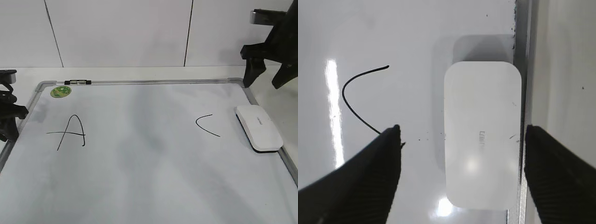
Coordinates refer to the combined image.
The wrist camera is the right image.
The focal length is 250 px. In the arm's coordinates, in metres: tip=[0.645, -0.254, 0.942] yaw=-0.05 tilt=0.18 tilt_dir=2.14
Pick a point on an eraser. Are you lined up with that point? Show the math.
Eraser: at (482, 136)
Spot straight below the gripper: (470, 93)
Gap right in the picture ~ 0.011 m
Gap up in the picture ~ -0.035 m
Picture right, in the arm's axes = (cos(yaw), sin(yaw)) = (cos(-0.05), sin(-0.05)) = (0.999, -0.050)
Picture up, in the arm's axes = (-sin(yaw), cos(yaw)) = (0.050, 0.999)
Move = gap right * picture right + gap up * picture up = 0.011 * (0.999, -0.050) + (-0.035) * (0.050, 0.999) = (0.009, -0.036) m
Target = tip + move = (0.645, -0.254) + (0.009, -0.036) = (0.654, -0.290) m
Distance to move = sqrt(0.009**2 + (-0.036)**2) = 0.037 m
Lined up (within 0.02 m)? 0.037 >= 0.02, so no
